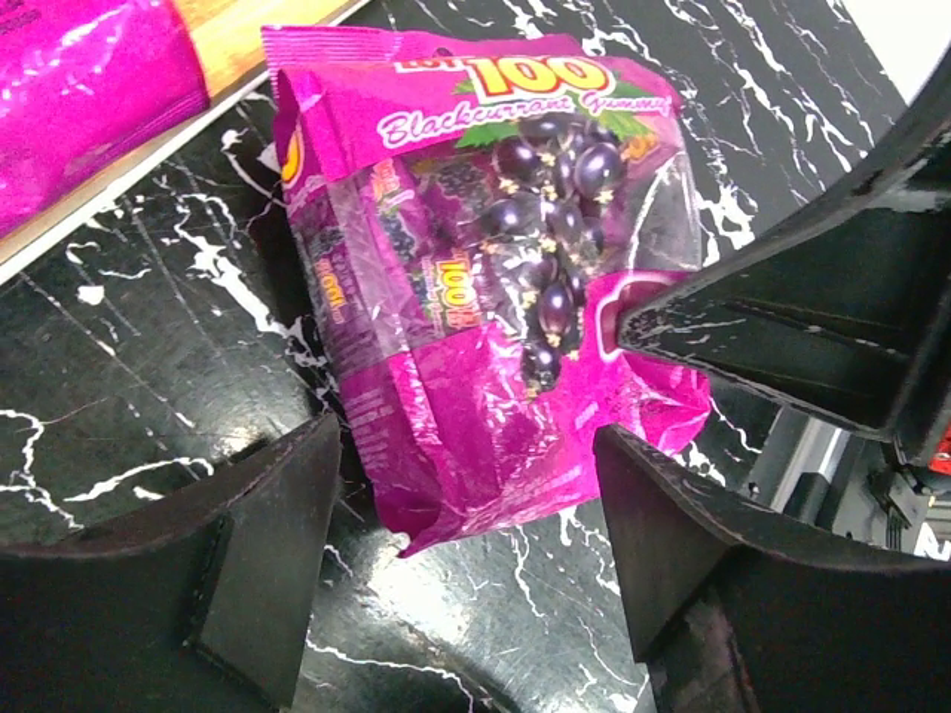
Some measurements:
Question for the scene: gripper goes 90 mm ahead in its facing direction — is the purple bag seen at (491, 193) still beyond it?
nope
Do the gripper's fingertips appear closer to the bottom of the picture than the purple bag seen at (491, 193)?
yep
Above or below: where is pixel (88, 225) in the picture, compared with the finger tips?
above
